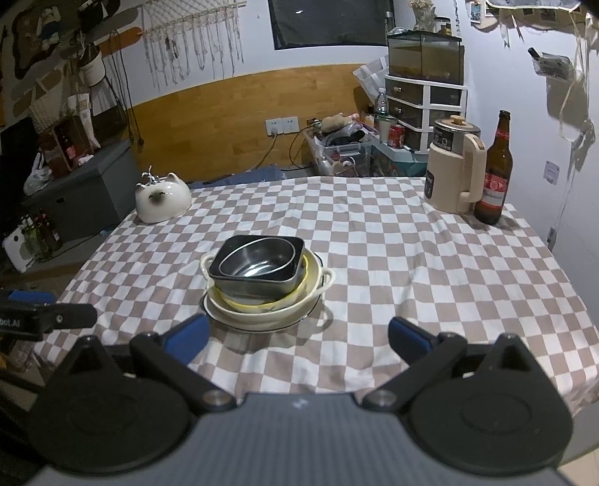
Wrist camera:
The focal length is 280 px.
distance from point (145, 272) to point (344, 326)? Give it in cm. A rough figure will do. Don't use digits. forty-four centimetres
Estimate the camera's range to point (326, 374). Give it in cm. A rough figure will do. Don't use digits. thirty-four centimetres
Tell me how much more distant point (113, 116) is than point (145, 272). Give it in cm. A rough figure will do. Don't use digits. fifty-seven centimetres
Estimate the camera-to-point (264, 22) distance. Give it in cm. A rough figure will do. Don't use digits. one hundred centimetres
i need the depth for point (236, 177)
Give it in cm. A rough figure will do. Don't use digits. one hundred thirty-six centimetres
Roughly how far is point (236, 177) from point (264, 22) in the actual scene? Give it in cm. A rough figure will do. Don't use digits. eighty-four centimetres
